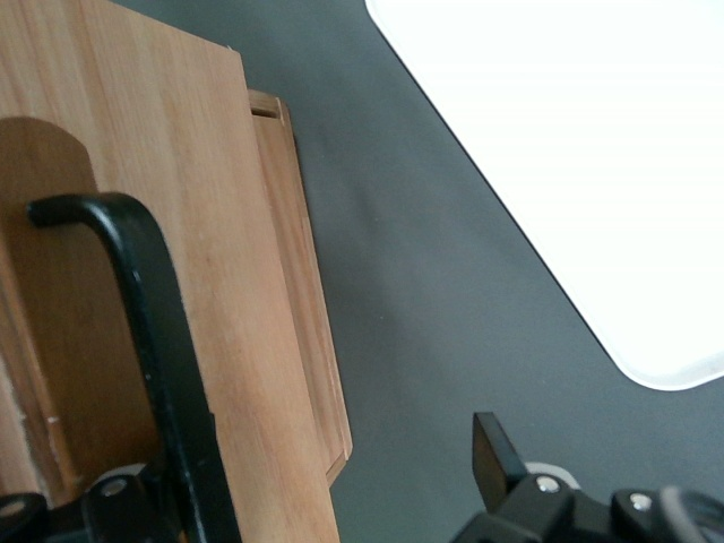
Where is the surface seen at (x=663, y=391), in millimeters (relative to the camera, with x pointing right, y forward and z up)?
(218, 318, -89)

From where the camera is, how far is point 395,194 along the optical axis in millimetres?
363

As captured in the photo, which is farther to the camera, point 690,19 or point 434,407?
point 434,407

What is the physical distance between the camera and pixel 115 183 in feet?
0.492

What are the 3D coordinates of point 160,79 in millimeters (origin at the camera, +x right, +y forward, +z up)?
(-84, 176, 78)

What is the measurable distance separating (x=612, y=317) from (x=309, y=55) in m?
0.317

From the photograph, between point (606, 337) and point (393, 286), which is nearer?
point (606, 337)

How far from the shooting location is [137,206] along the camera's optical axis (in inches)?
4.50

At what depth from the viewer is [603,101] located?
0.953 feet

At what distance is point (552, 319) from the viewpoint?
13.28 inches

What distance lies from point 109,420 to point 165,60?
0.468ft

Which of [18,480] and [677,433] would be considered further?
[677,433]

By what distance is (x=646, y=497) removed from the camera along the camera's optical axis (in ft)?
0.289

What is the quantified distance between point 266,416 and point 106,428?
0.257ft

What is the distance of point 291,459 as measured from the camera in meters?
0.210

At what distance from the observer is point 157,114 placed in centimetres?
17.3

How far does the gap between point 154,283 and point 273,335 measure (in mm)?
109
